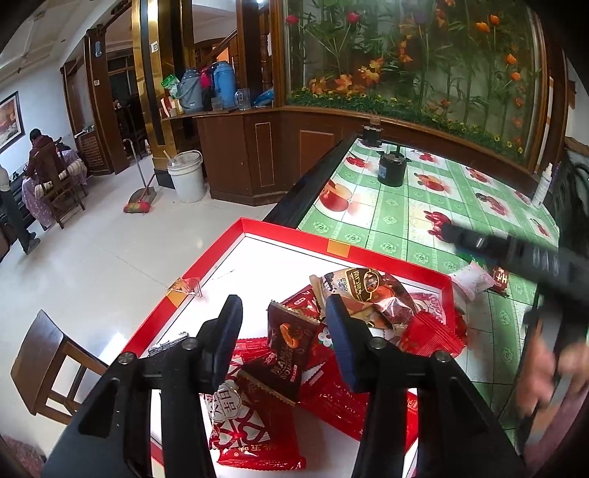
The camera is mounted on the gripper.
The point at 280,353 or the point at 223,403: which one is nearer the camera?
The point at 223,403.

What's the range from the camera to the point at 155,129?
1712 millimetres.

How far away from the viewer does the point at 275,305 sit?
175 millimetres.

